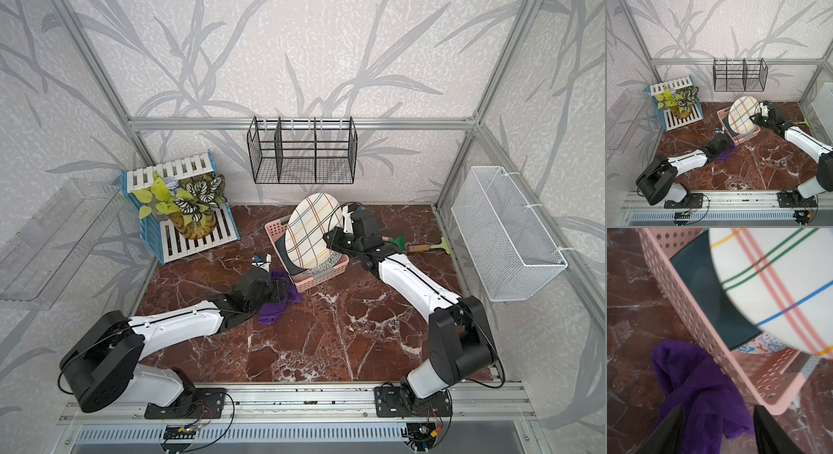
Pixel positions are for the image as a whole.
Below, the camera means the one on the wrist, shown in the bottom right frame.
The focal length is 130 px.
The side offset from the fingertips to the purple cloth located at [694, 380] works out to 3 cm to the left.
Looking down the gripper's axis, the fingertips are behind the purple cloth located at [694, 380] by 5 cm.
